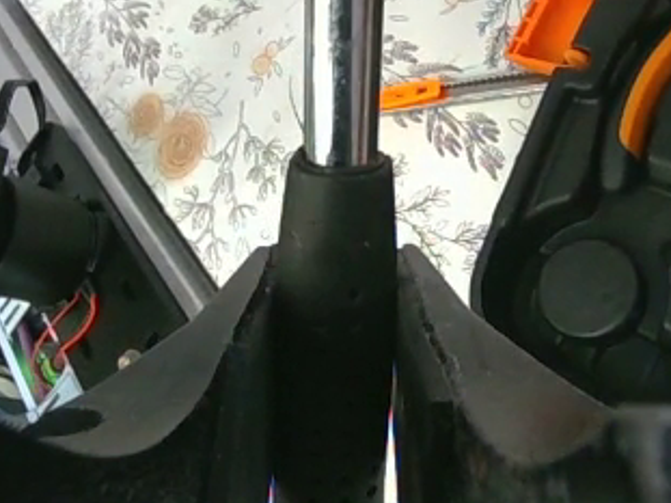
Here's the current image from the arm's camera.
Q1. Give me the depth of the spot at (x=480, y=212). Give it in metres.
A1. It's 0.348 meters away.

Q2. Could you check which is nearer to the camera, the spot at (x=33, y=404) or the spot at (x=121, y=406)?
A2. The spot at (x=121, y=406) is closest.

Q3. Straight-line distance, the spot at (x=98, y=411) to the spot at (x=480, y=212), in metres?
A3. 0.282 meters

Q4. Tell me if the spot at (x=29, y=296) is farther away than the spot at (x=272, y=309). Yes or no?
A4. Yes.

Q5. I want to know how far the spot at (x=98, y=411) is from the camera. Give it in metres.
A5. Approximately 0.080 meters.

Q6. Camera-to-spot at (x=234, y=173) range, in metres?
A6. About 0.435 meters.

